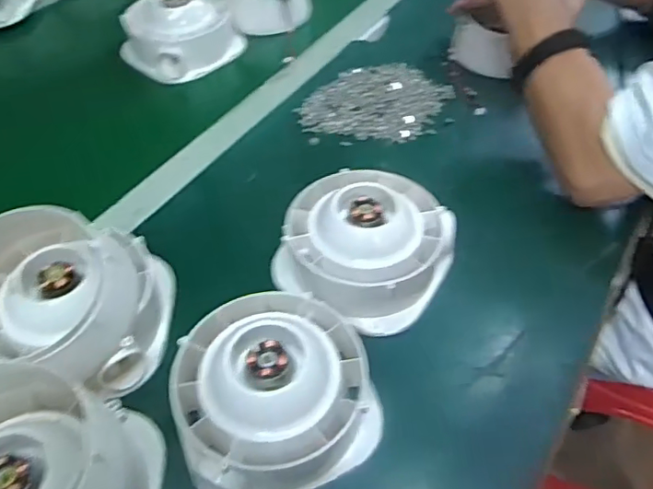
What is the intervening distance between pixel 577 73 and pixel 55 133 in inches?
32.71

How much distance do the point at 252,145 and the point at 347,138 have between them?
10.2 centimetres

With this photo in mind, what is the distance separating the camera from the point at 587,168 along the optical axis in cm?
47.8

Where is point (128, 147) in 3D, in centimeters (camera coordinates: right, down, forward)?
(-38.4, -18.7, 107.4)

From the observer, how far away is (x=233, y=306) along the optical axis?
0.414m

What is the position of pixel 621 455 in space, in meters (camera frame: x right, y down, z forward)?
(0.569, 0.408, 1.073)

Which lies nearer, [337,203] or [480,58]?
[337,203]

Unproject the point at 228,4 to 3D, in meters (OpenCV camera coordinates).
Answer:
(-0.129, -0.317, 0.729)

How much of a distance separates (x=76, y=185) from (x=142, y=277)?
679mm

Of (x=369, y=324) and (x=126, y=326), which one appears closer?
(x=126, y=326)

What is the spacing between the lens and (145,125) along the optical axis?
1.081m

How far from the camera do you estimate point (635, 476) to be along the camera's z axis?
107.6cm

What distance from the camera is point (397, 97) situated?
2.061 feet

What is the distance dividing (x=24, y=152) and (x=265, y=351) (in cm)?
74.0

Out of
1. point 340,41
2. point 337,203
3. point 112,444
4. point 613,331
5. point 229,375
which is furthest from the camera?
point 340,41

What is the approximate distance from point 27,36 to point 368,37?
516 mm

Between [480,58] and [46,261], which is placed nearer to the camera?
[46,261]

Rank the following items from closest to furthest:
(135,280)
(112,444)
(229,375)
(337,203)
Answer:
(112,444)
(229,375)
(135,280)
(337,203)

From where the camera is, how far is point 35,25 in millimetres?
831

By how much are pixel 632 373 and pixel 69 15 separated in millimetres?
946

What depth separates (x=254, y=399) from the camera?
352 mm

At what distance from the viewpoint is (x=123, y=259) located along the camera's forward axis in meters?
0.406

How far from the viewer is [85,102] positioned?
978mm
